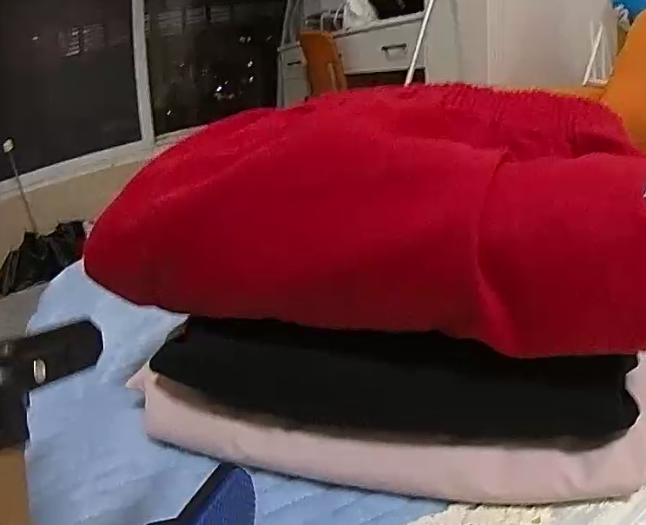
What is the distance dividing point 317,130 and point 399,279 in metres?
0.074

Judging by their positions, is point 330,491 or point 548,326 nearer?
point 548,326

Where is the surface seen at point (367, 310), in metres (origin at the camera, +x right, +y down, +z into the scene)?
(0.018, 0.019, 0.217)

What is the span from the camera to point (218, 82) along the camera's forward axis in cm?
257.5

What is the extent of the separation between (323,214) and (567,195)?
9.6cm

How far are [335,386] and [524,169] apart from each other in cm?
13.0

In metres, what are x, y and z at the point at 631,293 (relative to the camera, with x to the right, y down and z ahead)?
(0.109, 0.010, 0.168)

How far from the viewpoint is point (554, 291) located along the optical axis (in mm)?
179

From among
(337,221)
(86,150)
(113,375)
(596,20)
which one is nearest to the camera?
(337,221)

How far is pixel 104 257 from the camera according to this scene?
0.277 m

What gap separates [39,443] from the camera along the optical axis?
31.2 cm

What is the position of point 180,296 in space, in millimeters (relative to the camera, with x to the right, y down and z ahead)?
(-73, 16, 265)

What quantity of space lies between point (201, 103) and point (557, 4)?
5.920 ft

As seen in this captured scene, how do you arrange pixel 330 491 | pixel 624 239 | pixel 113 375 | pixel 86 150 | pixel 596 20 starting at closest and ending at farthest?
pixel 624 239 → pixel 330 491 → pixel 113 375 → pixel 596 20 → pixel 86 150

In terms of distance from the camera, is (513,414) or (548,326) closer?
(548,326)

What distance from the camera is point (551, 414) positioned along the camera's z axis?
215mm

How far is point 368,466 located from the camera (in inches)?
9.80

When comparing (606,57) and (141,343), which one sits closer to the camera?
(141,343)

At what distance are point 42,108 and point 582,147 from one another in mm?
2549

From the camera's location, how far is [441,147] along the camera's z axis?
0.679 feet

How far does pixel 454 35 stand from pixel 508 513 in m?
1.383

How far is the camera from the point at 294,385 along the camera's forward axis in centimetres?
25.6

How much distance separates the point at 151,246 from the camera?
10.20 inches
